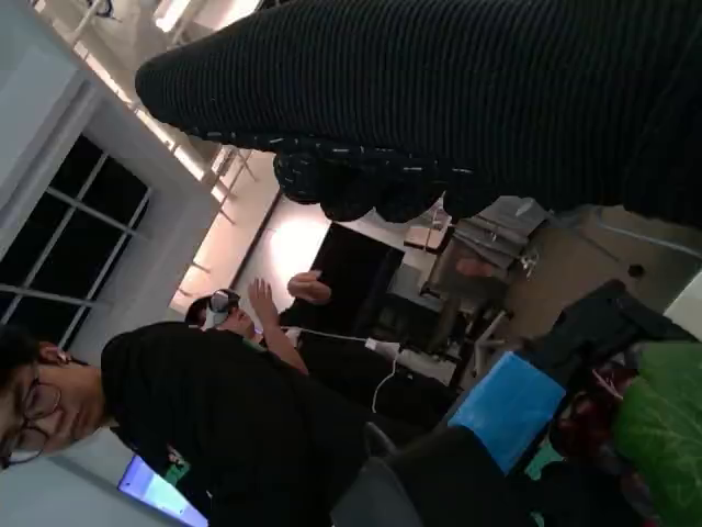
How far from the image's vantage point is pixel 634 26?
0.065m

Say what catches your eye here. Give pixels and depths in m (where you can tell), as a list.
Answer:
- green leaf (658, 422)
- person (210, 429): 0.577 m

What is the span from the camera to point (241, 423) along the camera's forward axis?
574 mm

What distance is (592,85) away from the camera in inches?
2.68

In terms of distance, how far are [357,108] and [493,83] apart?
2.5 cm

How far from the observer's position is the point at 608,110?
0.223 ft

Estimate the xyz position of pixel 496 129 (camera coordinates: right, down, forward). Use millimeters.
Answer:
(25, -23, 75)

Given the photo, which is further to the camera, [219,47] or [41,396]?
[41,396]

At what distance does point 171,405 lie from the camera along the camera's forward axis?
0.615 meters

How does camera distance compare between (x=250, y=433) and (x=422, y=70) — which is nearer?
(x=422, y=70)

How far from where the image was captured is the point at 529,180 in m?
0.077

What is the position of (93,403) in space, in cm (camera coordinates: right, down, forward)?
(-38.7, 21.4, 66.3)

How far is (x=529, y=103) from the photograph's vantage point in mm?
72

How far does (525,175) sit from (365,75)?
3.4 centimetres

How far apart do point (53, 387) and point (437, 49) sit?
0.730 m

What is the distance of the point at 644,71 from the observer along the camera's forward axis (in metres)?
0.064

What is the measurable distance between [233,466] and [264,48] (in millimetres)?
564
